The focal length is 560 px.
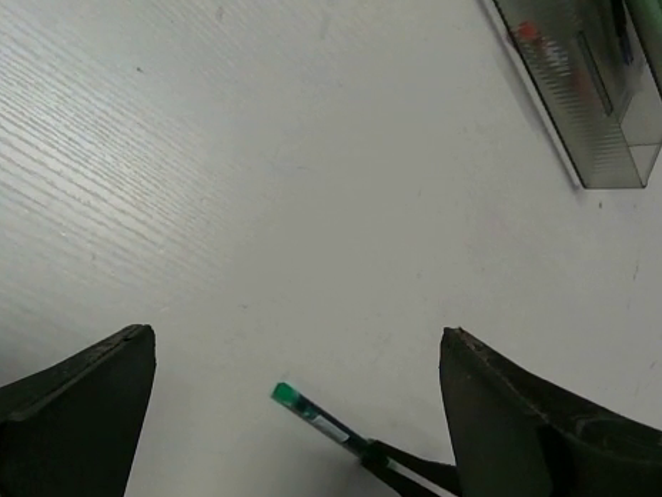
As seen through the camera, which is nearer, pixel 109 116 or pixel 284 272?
pixel 109 116

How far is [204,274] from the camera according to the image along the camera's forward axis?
27.3cm

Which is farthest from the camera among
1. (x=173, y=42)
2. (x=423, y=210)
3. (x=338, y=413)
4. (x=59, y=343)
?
(x=423, y=210)

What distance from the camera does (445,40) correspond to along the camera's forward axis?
1.242 ft

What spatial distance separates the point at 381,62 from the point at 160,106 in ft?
0.479

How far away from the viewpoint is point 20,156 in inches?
8.62

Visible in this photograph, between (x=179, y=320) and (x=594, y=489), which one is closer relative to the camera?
(x=594, y=489)

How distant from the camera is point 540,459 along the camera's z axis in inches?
3.18

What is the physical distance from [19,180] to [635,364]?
2.026ft

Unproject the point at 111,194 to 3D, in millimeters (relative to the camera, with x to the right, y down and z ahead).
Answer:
(-96, -23, 243)

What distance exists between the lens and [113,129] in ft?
0.794

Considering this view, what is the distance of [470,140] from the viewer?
401mm

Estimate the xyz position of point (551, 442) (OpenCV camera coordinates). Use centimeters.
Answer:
(3.1, 2.7, 7.7)

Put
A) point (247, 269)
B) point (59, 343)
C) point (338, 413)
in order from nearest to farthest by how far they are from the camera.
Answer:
point (59, 343) → point (247, 269) → point (338, 413)

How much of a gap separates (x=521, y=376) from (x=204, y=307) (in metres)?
0.196

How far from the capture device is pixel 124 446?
125 millimetres

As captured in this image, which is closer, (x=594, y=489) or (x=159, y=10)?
(x=594, y=489)

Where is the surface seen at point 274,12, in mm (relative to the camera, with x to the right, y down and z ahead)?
(-29, -121, 292)

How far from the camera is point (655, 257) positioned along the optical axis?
2.044 feet

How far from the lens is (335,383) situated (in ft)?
1.087

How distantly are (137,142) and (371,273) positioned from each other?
0.160 meters

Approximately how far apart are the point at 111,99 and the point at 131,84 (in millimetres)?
12

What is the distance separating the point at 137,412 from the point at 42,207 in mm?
128
